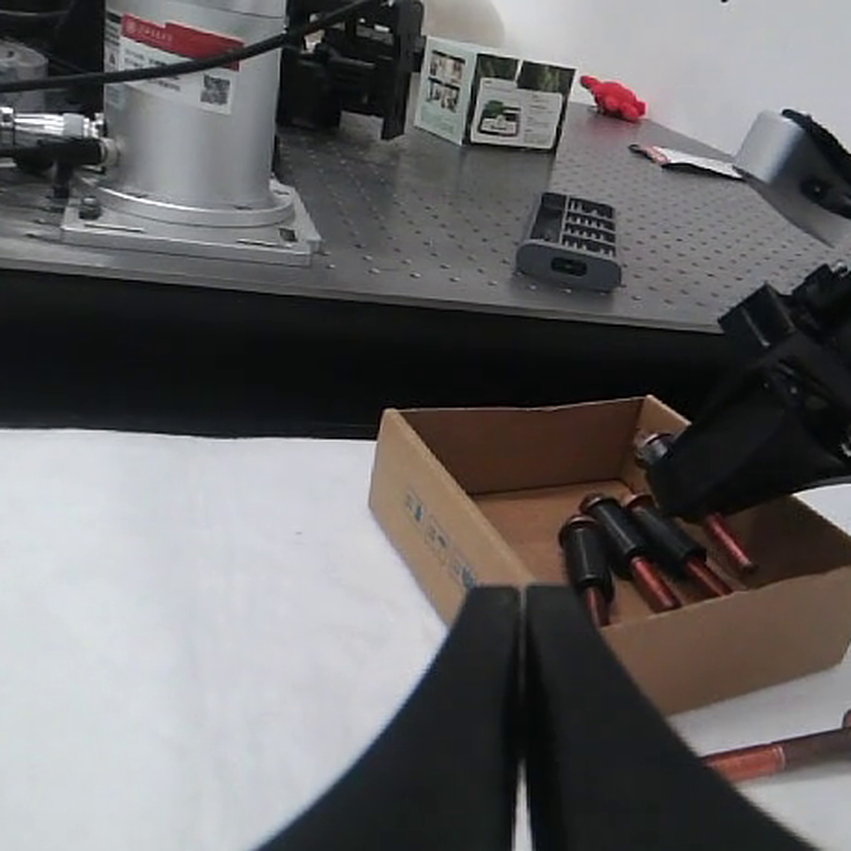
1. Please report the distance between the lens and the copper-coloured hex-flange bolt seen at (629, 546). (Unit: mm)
~381 millimeters.
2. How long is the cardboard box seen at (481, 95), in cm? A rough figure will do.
~16 centimeters.
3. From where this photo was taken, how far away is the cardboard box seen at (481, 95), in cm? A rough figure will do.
~95 centimeters.
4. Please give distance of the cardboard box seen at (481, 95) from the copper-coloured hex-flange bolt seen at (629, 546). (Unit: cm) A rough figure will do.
~68 centimeters.
